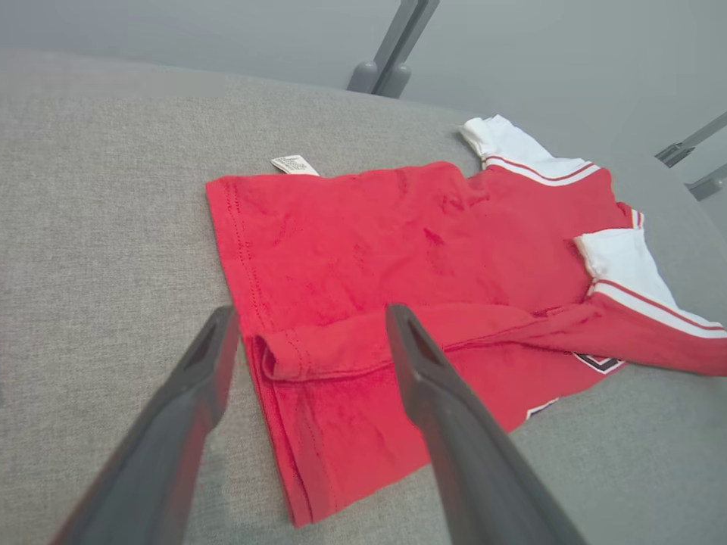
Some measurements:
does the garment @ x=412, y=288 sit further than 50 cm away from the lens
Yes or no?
No
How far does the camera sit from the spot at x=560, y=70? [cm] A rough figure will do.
76 cm or so.
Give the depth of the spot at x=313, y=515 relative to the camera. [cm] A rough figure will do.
I'd estimate 16 cm.
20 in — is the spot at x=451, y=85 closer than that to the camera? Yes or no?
No
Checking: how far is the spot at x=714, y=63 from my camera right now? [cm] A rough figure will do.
It's roughly 84 cm from the lens.
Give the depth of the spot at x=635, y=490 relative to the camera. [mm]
Roughly 263 mm from the viewpoint.
